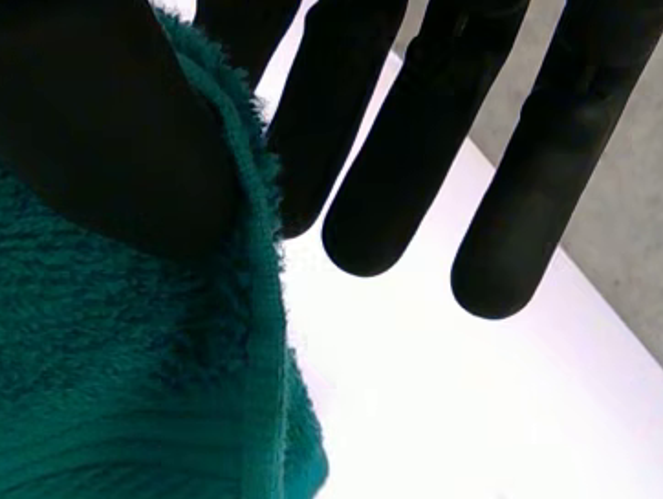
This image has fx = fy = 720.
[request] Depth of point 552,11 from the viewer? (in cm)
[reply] Approx. 69.1 centimetres.
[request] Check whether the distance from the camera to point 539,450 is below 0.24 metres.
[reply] No.
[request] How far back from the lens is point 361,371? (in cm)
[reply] Approx. 37.2 centimetres.
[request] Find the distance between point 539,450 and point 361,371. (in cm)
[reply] Approx. 14.7 centimetres.
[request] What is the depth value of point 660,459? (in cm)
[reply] Approx. 56.9 centimetres.
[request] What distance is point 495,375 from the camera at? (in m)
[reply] Approx. 0.468 metres.
